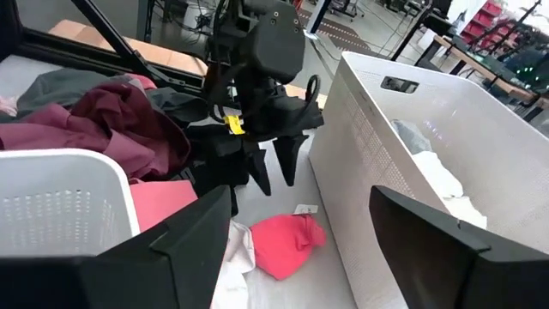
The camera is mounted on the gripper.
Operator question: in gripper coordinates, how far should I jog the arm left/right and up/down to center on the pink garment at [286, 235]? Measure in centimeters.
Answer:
Move 0.8cm to the right and 19.8cm down.
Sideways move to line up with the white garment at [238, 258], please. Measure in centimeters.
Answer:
Approximately 5.7cm to the left.
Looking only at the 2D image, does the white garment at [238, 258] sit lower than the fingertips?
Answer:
Yes.
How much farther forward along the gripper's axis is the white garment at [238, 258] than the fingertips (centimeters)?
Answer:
19.7cm ahead.
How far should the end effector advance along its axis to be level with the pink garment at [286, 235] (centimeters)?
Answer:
The pink garment at [286, 235] is 24.1cm ahead.
